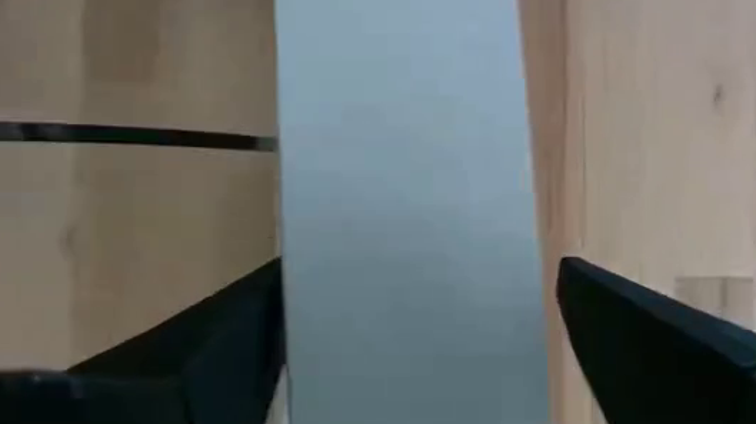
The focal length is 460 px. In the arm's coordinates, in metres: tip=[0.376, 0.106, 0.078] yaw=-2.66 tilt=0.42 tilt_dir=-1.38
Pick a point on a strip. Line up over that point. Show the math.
Strip: at (87, 133)
Where the gripper would land: (433, 278)
Error right in the image ~ -0.118 m
Error up in the image ~ 0.046 m
Image right, in the arm's axes = (cos(yaw), sin(yaw)) = (cos(-2.66), sin(-2.66)) = (-0.886, -0.463)
Image up, in the arm's axes = (-sin(yaw), cos(yaw)) = (0.463, -0.886)
Move = error right * image right + error up * image up = -0.118 * (-0.886, -0.463) + 0.046 * (0.463, -0.886) = (0.126, 0.014) m
Goal = tip + move = (0.376, 0.106) + (0.126, 0.014) = (0.502, 0.120) m
Distance to move = sqrt(0.126**2 + 0.014**2) = 0.127 m
Already lined up (within 0.02 m)? 0.127 >= 0.02, so no
